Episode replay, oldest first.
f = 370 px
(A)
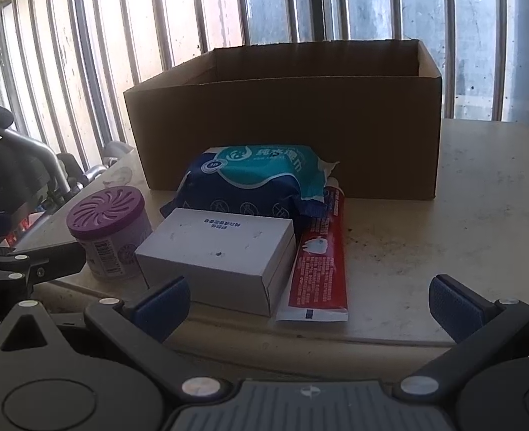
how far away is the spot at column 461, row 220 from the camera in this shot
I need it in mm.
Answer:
269
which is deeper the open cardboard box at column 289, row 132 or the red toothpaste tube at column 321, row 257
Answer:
open cardboard box
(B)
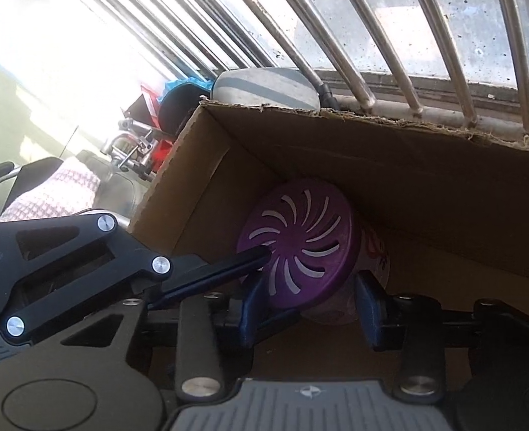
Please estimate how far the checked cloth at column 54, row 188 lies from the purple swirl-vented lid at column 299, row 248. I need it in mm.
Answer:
537
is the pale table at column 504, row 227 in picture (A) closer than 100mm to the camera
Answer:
no
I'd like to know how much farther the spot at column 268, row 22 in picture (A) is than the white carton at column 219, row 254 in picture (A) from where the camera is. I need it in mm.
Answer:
782
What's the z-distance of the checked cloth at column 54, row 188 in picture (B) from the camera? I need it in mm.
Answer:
545
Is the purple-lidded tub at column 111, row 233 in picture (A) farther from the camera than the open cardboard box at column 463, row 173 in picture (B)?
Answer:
yes
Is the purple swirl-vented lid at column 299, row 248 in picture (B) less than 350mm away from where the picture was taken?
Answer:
yes
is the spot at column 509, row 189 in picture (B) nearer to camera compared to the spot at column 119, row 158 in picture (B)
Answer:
yes
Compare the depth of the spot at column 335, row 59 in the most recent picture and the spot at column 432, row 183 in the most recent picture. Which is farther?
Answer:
spot at column 335, row 59 in the most recent picture
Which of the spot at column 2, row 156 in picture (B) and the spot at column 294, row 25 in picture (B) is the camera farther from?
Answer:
spot at column 2, row 156 in picture (B)
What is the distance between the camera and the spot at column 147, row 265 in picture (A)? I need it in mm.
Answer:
247
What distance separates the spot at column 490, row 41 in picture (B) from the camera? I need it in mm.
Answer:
490
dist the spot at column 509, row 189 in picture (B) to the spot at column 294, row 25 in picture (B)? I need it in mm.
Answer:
718
